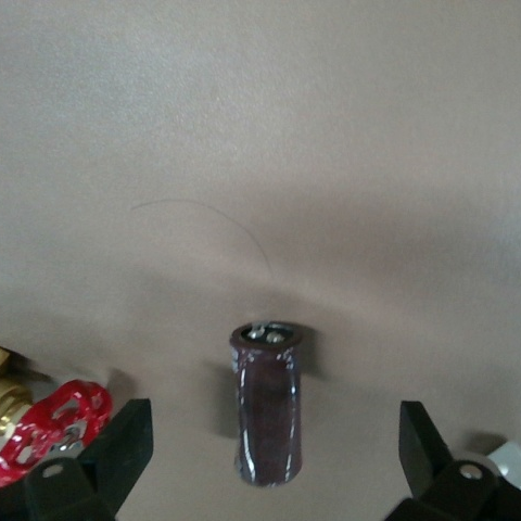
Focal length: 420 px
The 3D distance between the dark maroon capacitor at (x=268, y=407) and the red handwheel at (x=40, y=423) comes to 8.5 cm.
